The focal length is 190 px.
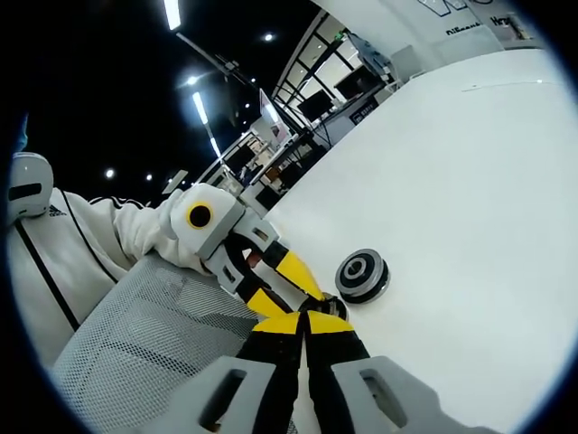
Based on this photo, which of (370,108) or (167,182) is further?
(167,182)

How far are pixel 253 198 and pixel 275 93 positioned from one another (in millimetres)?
2787

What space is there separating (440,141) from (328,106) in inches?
104.22

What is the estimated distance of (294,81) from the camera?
11.946 ft

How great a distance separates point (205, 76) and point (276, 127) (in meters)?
2.680

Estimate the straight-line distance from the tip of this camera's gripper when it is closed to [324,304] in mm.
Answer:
19

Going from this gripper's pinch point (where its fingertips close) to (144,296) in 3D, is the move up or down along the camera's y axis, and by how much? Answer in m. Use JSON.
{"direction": "down", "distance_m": 0.038}

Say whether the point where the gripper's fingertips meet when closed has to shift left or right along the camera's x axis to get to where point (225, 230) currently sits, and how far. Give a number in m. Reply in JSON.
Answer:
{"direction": "left", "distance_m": 0.080}

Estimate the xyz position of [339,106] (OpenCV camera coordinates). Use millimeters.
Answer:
(536, -1498, 2111)

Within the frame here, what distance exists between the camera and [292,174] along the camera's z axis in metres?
3.424

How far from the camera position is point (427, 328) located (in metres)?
0.081

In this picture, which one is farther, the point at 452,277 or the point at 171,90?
the point at 171,90

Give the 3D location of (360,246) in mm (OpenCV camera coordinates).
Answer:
(64, 24, 185)

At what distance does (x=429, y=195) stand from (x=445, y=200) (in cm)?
2.2

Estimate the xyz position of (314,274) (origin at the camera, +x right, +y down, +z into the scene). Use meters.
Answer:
(0.019, 0.057, 0.206)

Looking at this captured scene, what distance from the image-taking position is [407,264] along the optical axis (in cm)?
12.8

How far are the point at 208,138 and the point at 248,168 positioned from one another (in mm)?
1475

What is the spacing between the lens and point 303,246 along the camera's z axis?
0.273m

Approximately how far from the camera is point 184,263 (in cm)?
28.3

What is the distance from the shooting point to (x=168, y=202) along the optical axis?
0.609ft

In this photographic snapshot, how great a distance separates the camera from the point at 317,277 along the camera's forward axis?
0.652 feet

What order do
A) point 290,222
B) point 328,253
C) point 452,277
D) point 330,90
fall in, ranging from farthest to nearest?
point 330,90 → point 290,222 → point 328,253 → point 452,277

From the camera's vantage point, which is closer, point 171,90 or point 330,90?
point 171,90

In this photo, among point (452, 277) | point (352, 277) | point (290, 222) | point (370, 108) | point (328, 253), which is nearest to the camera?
point (452, 277)

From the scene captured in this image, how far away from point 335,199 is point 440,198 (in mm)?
183

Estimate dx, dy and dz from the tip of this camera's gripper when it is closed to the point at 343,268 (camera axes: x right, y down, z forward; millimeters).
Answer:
(34, -24, 26)

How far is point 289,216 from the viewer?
0.417 metres
